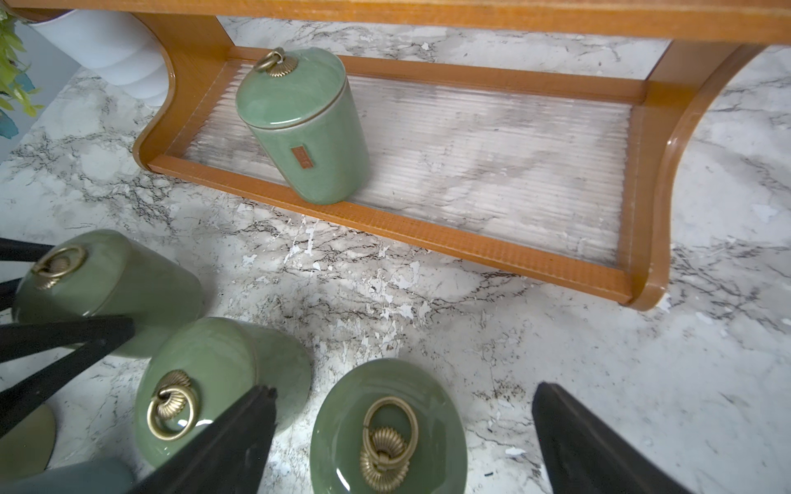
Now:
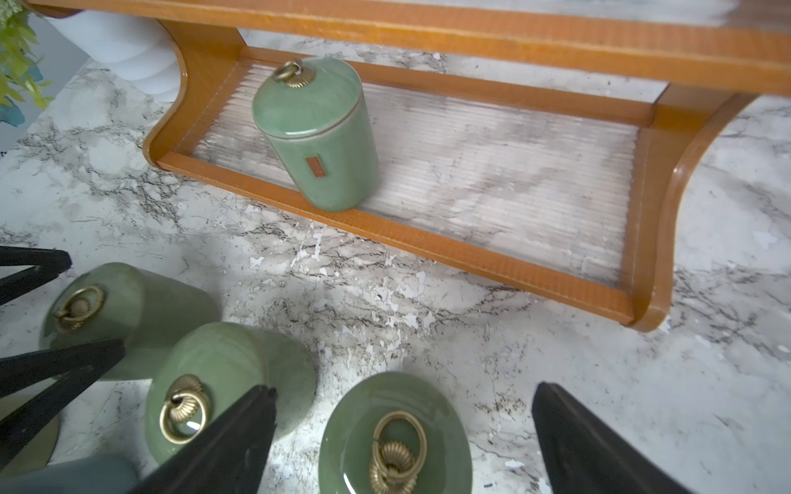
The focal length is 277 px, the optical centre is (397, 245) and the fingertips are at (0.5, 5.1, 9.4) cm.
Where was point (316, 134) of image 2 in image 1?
[300, 123]
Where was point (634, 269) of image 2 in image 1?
[631, 248]
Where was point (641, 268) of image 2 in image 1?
[638, 246]
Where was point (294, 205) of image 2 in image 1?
[285, 200]
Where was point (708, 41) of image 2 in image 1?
out of view
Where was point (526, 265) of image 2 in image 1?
[521, 249]
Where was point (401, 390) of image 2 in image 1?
[394, 377]
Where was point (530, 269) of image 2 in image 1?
[524, 252]
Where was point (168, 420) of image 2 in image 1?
[156, 416]
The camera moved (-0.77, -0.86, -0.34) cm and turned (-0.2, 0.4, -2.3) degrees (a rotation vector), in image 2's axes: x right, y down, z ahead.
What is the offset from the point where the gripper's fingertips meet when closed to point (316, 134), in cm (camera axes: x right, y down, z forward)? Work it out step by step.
Same point in image 1: (300, 123)
Lens distortion: small
Corrected for the turn = (300, 123) rotated by (0.2, -0.4, 2.3) degrees = (303, 118)
Shift in y = 118 - 134 = -16 px
Pixels from centre = 118 - 245 = -127 px
Depth = (focal length * move down - pixels from centre * move ahead) / shift = (277 * (-0.86) - (-127) * (-0.34)) / (-16) = (-238.22 - 43.18) / (-16) = -281.4 / (-16) = 17.6 cm
Right of the camera: about -5.1 cm
Down from the camera: about -6.6 cm
Offset = (right, down, depth) - fingertips = (-5.1, -6.6, 17.6) - (0.5, 5.1, 9.4) = (-5.6, -11.7, 8.2) cm
Would the fingertips close on that exact spot? no
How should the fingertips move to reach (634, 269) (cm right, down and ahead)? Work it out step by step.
Same point in image 1: (631, 248)
Lens distortion: small, but non-square pixels can throw off triangulation
Depth: about 20.2 cm
Right of the camera = (x - centre x) * depth / focal length = (634 - 397) * 20.2 / 277 = 17.3 cm
Down from the camera = (y - centre y) * depth / focal length = (269 - 245) * 20.2 / 277 = 1.8 cm
Offset = (right, down, depth) - fingertips = (17.3, 1.8, 20.2) - (0.5, 5.1, 9.4) = (16.8, -3.3, 10.8) cm
Would the fingertips close on that exact spot? no
